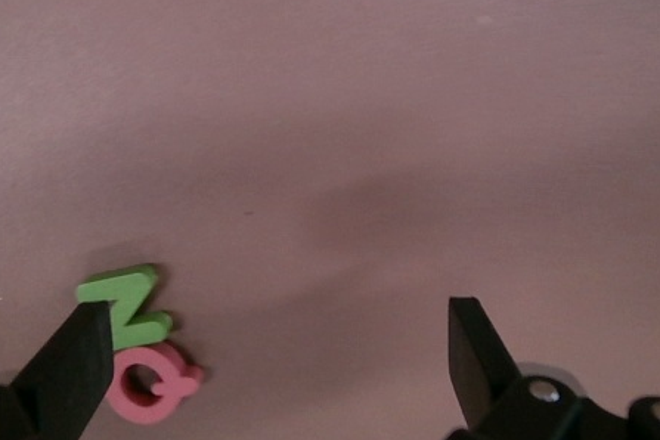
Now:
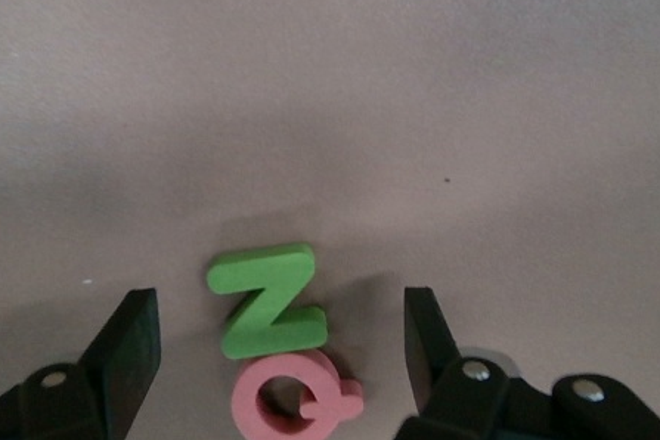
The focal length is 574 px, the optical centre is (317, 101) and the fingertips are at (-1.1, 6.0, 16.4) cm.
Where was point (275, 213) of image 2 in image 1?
[125, 243]
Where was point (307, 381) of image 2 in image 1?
[155, 367]
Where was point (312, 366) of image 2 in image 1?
[157, 356]
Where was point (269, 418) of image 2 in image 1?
[131, 395]
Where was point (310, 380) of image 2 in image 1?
[157, 366]
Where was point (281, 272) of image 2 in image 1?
[127, 287]
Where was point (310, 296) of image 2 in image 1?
[153, 303]
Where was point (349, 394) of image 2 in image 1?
[186, 376]
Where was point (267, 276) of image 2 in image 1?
[119, 290]
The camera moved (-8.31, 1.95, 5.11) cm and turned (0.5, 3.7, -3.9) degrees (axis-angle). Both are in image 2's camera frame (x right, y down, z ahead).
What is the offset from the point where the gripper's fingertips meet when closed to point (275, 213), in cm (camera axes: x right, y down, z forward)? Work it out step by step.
Match in image 1: (125, 243)
Lens distortion: small
Corrected for the turn = (125, 243) rotated by (-0.5, -3.7, 3.9) degrees = (73, 237)
Disparity in x = 73 - 275 = -202 px
Pixels from centre = 73 - 317 = -244 px
Depth = (focal length × move right - pixels from centre × move ahead) / disparity = (574 × (-8.31) - (-244) × 5.11) / (-202) = (-4769.94 - (-1246.84)) / (-202) = -3523.1 / (-202) = 17.4 cm
Right of the camera = (x - centre x) × depth / focal length = (275 - 317) × 17.4 / 574 = -1.3 cm
Down from the camera = (y - centre y) × depth / focal length = (213 - 101) × 17.4 / 574 = 3.4 cm
Offset = (right, down, depth) - fingertips = (-1.3, 3.4, 17.4) - (-1.1, 6.0, 16.4) = (-0.2, -2.6, 1.0) cm
Between the fingers? no
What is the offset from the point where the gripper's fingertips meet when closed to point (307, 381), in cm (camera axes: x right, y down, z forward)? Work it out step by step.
Match in image 1: (155, 367)
Lens distortion: small
Corrected for the turn = (155, 367) rotated by (-0.5, -3.7, 3.9) degrees = (95, 366)
Disparity in x = 95 - 307 = -212 px
Pixels from centre = 95 - 317 = -222 px
Depth = (focal length × move right - pixels from centre × move ahead) / disparity = (574 × (-8.31) - (-222) × 5.11) / (-212) = (-4769.94 - (-1134.42)) / (-212) = -3635.52 / (-212) = 17.1 cm
Right of the camera = (x - centre x) × depth / focal length = (307 - 317) × 17.1 / 574 = -0.3 cm
Down from the camera = (y - centre y) × depth / focal length = (381 - 101) × 17.1 / 574 = 8.3 cm
Offset = (right, down, depth) - fingertips = (-0.3, 8.3, 17.1) - (-1.1, 6.0, 16.4) = (0.8, 2.3, 0.7) cm
Between the fingers? no
